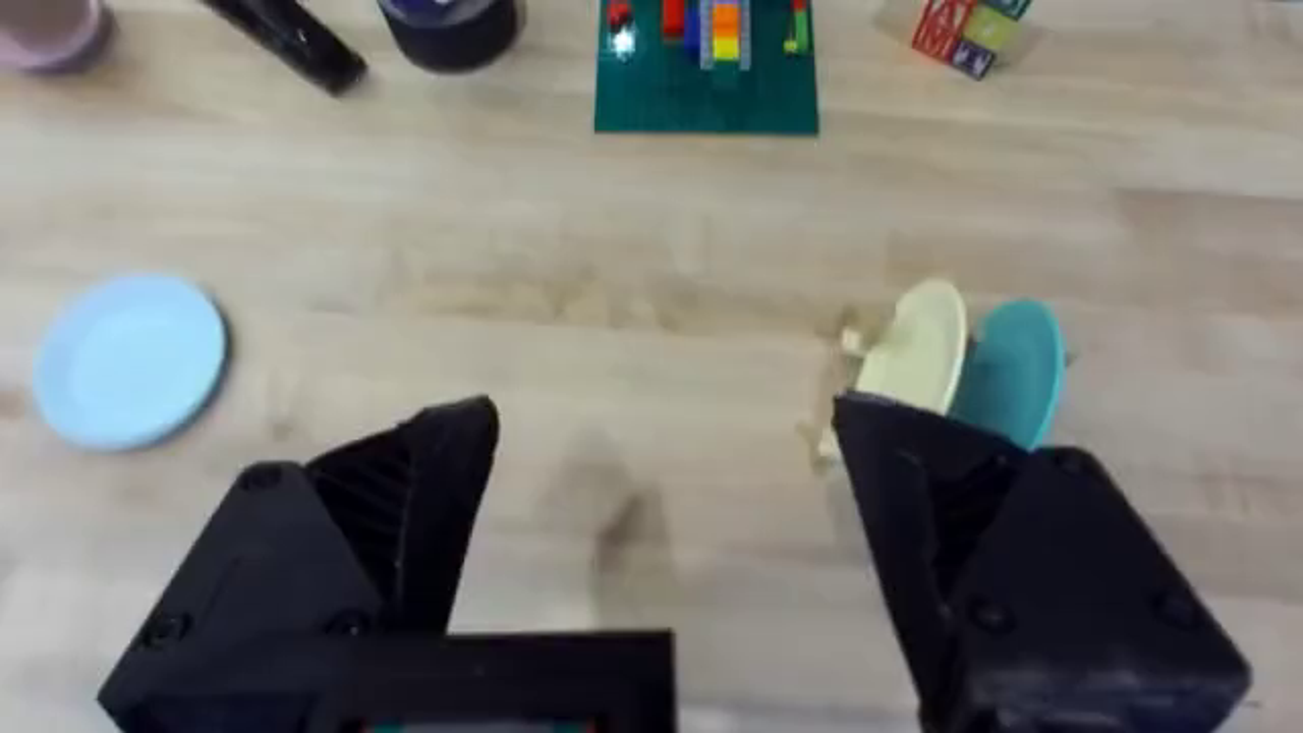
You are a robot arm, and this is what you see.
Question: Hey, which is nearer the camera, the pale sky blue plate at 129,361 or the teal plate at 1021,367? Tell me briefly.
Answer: The teal plate is nearer.

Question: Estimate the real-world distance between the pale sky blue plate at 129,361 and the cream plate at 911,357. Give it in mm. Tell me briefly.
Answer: ~476 mm

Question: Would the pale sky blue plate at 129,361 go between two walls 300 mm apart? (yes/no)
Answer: yes

